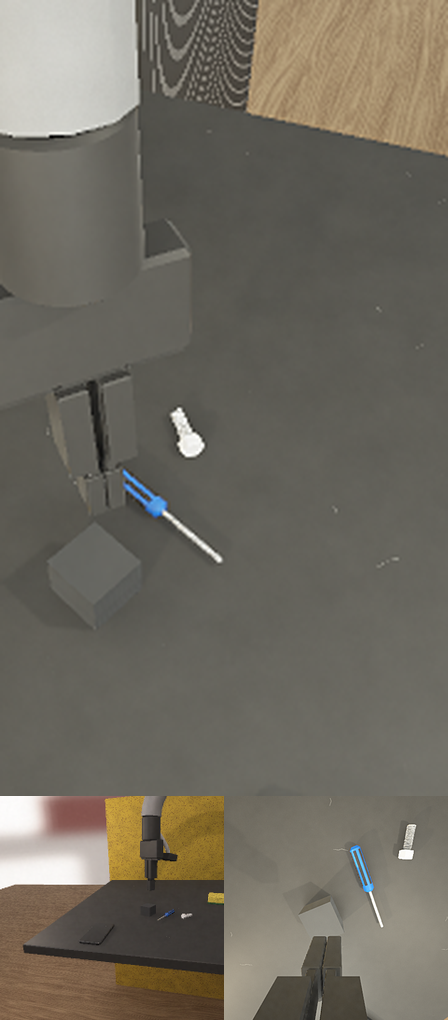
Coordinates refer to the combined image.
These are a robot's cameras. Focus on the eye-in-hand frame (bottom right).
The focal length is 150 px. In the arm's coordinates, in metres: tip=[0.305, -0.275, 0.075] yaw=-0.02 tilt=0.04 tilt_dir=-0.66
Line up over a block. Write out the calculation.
Block: pixel (322, 918)
Spot straight below the gripper: (329, 919)
Offset right in the image: about -0.009 m
Offset up in the image: about 0.002 m
Image right, in the arm's axes = (cos(yaw), sin(yaw)) = (cos(-0.02), sin(-0.02)) = (1.000, -0.020)
Image up, in the arm's axes = (-sin(yaw), cos(yaw)) = (0.020, 1.000)
Move = offset right * image right + offset up * image up = -0.009 * (1.000, -0.020) + 0.002 * (0.020, 1.000) = (-0.009, 0.002) m
Goal = tip + move = (0.305, -0.275) + (-0.009, 0.002) = (0.296, -0.273) m
Distance to move = sqrt((-0.009)^2 + 0.002^2) = 0.009 m
Lined up before the move (within 0.02 m)? 0.009 < 0.02, so yes
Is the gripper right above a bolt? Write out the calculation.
Bolt: pixel (407, 843)
Spot straight below the gripper: (329, 919)
Offset right in the image: about 0.096 m
Offset up in the image: about 0.086 m
Image right, in the arm's axes = (cos(yaw), sin(yaw)) = (cos(-0.02), sin(-0.02)) = (1.000, -0.020)
Image up, in the arm's axes = (-sin(yaw), cos(yaw)) = (0.020, 1.000)
Move = offset right * image right + offset up * image up = 0.096 * (1.000, -0.020) + 0.086 * (0.020, 1.000) = (0.098, 0.084) m
Goal = tip + move = (0.305, -0.275) + (0.098, 0.084) = (0.403, -0.191) m
Distance to move = sqrt(0.098^2 + 0.084^2) = 0.129 m
Lined up (within 0.02 m)? 0.129 >= 0.02, so no
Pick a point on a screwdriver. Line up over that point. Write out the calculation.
Screwdriver: pixel (363, 875)
Spot straight below the gripper: (329, 919)
Offset right in the image: about 0.044 m
Offset up in the image: about 0.050 m
Image right, in the arm's axes = (cos(yaw), sin(yaw)) = (cos(-0.02), sin(-0.02)) = (1.000, -0.020)
Image up, in the arm's axes = (-sin(yaw), cos(yaw)) = (0.020, 1.000)
Move = offset right * image right + offset up * image up = 0.044 * (1.000, -0.020) + 0.050 * (0.020, 1.000) = (0.045, 0.049) m
Goal = tip + move = (0.305, -0.275) + (0.045, 0.049) = (0.350, -0.226) m
Distance to move = sqrt(0.045^2 + 0.049^2) = 0.067 m
Lined up before the move (within 0.02 m)? 0.067 >= 0.02, so no
